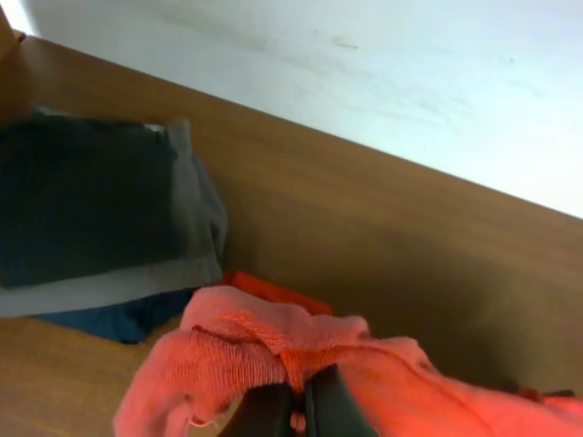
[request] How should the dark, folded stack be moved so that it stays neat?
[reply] Lift it from underneath, keeping it level
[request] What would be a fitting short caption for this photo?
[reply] Gripper reaching for crumpled cloth
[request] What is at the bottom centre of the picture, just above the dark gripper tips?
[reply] It is a crumpled piece of coral-red fabric.
[request] Camera-to-pixel x=114, y=72 range?
[reply] 67 cm
[request] Who is nearer to the camera, pixel x=469, y=54 or pixel x=518, y=209?
[reply] pixel x=469, y=54
[request] Which of the white wall @ x=459, y=85 and the fabric @ x=313, y=357 is the camera farther from?
[reply] the white wall
